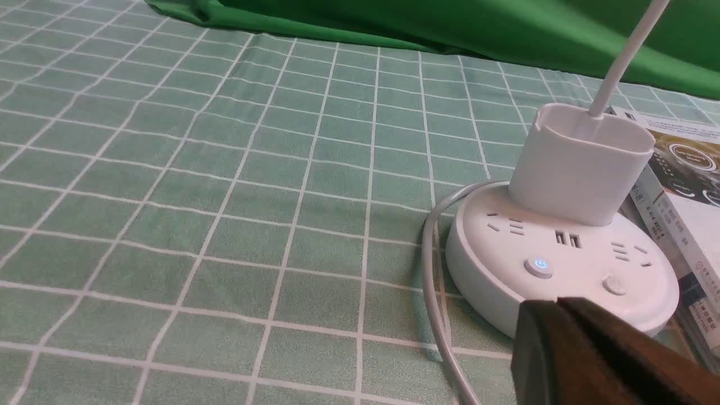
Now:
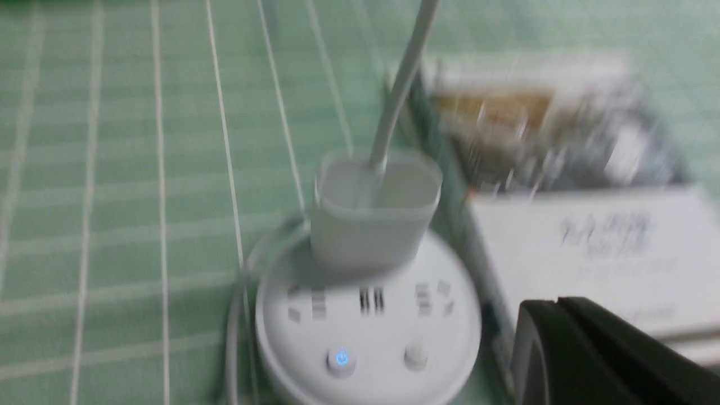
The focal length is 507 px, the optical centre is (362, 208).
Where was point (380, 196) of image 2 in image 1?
[596, 137]
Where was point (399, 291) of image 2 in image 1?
[595, 241]
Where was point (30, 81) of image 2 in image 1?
[281, 71]
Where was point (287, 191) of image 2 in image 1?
[477, 172]
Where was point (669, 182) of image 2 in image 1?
out of view
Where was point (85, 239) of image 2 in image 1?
[309, 161]
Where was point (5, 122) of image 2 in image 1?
[260, 88]
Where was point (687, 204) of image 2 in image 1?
out of view
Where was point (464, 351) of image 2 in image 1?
[666, 295]
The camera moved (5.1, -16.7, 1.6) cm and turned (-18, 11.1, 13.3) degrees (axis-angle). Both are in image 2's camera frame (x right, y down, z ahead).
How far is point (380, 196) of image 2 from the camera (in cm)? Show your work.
Match in image 1: (596, 137)
Lens distortion: small
With the camera's turn undone = (596, 137) rotated by (18, -11.1, -13.3) degrees = (463, -72)
Disparity in y = -72 - 196 = -268 px
Pixels from centre = -72 - 208 = -280 px
Depth = (focal length * move down - pixels from centre * move ahead) / disparity = (507 * (-16.7) - (-280) * 1.6) / (-268) = (-8466.9 - (-448)) / (-268) = -8018.9 / (-268) = 29.9 cm
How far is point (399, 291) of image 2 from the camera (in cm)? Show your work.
Match in image 1: (595, 241)
Lens distortion: small
With the camera's turn undone = (595, 241) rotated by (18, -11.1, -13.3) degrees = (475, 40)
Disparity in y = 40 - 291 = -251 px
Pixels from centre = 40 - 208 = -168 px
Depth = (focal length * move down - pixels from centre * move ahead) / disparity = (507 * (-16.7) - (-168) * 1.6) / (-251) = (-8466.9 - (-268.8)) / (-251) = -8198.1 / (-251) = 32.7 cm
